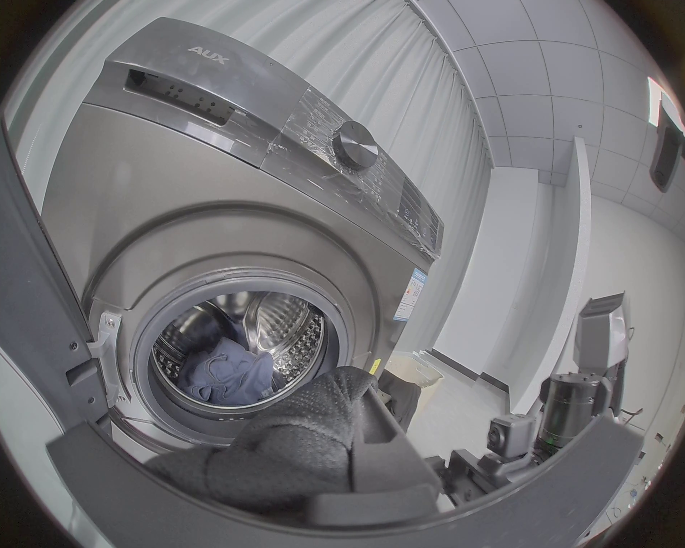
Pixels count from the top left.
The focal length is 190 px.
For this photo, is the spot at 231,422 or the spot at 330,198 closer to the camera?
spot at 330,198
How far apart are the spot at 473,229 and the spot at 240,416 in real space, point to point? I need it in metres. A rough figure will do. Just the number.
2.69
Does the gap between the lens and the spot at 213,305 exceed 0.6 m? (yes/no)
no
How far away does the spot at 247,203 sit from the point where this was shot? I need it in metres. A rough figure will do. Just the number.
0.16
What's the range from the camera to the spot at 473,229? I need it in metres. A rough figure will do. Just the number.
2.04
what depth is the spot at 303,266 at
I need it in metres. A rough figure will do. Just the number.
0.23
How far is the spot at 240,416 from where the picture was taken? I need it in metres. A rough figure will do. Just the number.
0.29
